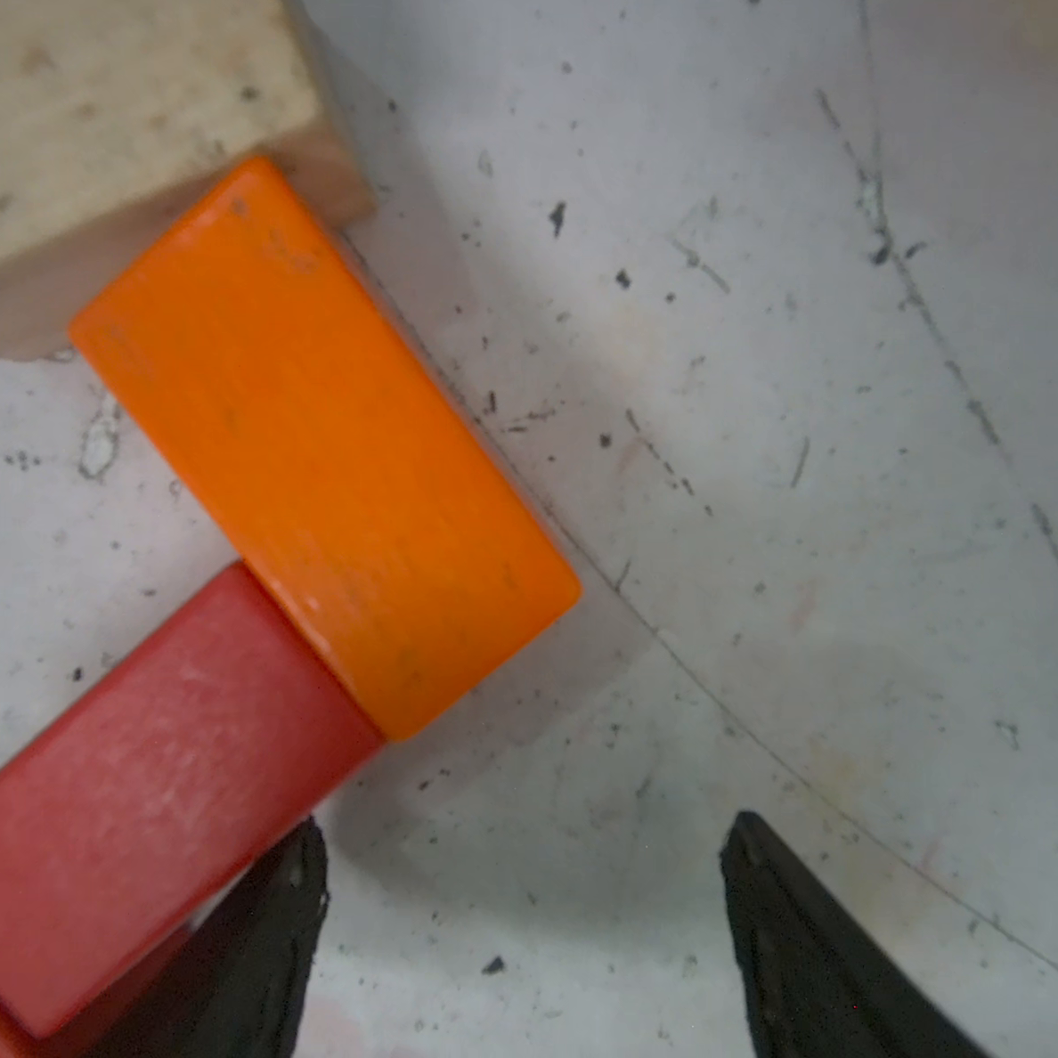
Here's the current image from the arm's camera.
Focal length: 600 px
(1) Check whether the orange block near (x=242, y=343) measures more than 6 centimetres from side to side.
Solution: No.
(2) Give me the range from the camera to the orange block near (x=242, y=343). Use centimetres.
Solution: 6.7
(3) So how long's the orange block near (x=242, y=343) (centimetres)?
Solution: 5.8
